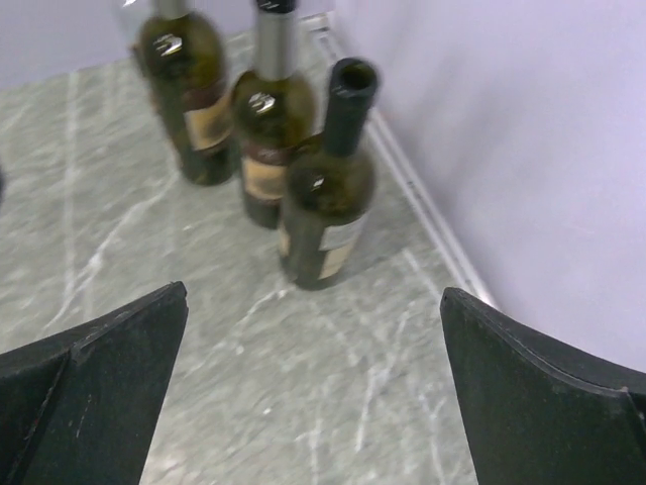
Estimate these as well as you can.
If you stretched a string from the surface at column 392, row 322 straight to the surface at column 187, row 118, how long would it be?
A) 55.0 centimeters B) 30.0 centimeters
B
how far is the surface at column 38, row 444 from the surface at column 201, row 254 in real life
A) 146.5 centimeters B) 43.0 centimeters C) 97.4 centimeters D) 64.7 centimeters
B
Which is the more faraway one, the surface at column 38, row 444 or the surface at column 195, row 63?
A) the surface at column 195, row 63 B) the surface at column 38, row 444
A
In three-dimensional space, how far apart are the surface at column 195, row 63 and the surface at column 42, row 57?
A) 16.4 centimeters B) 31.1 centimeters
B
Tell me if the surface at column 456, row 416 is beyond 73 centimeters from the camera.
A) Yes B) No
B
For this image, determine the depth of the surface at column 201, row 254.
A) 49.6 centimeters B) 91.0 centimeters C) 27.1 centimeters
A
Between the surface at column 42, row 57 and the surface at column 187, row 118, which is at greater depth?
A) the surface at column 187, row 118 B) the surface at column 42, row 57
B
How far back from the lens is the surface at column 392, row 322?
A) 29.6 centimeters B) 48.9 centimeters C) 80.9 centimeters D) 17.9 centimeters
B
